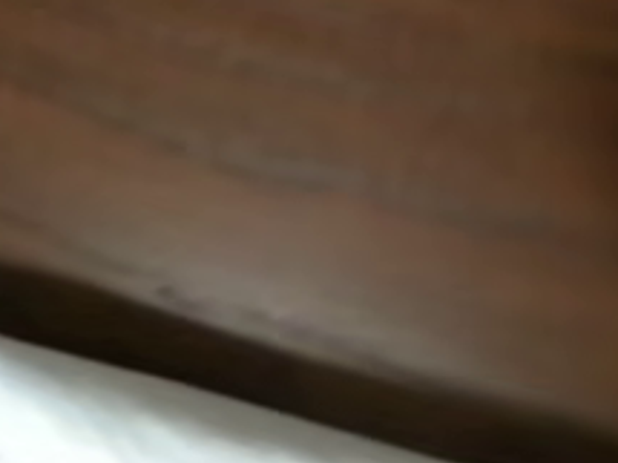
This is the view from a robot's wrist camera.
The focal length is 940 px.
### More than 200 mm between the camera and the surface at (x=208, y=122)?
No.

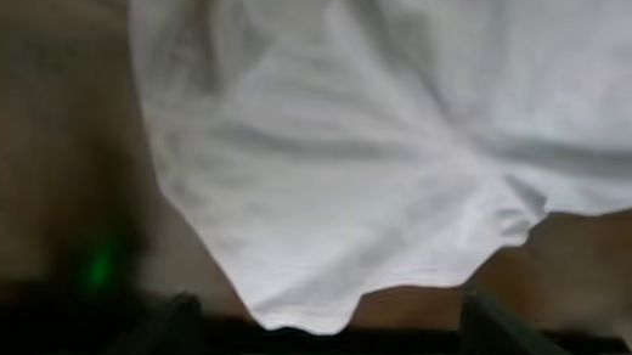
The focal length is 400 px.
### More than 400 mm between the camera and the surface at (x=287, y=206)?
No.

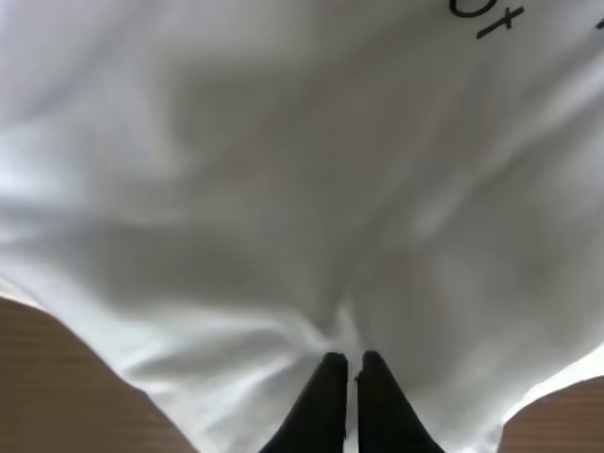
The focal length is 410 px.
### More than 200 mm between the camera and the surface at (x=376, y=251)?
No.

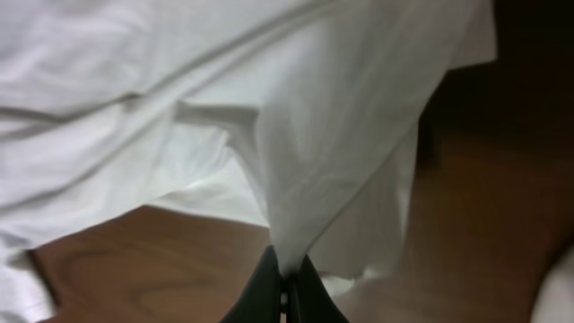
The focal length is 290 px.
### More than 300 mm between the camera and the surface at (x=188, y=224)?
No.

